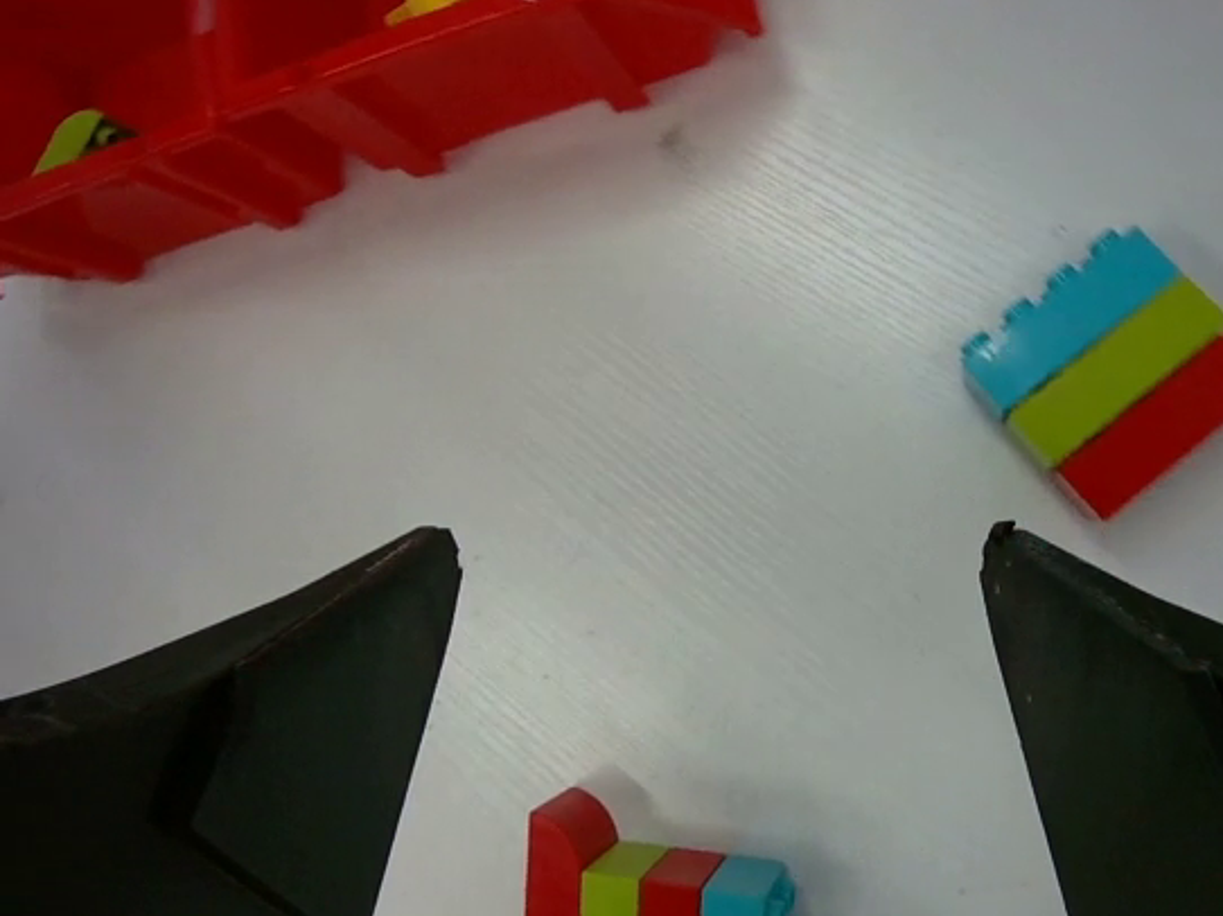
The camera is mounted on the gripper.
Input: Suppose a fan blew on the red tray @ (208, 14) from the side that faces the centre of the picture. Which way would it get pushed, left or right?
Output: left
Input: If someone blew on the red tray @ (208, 14) from the side facing the middle of the photo, which way would it drift in the image, left or right?
Output: left
Input: To centre the lime green lego @ (1181, 323) by trimming the frame, which side should I trim, right or left?
Output: left
Input: Does hugging the left side of the frame give less or more clearance from the lime green lego @ (1181, 323) than hugging the right side?
Output: more
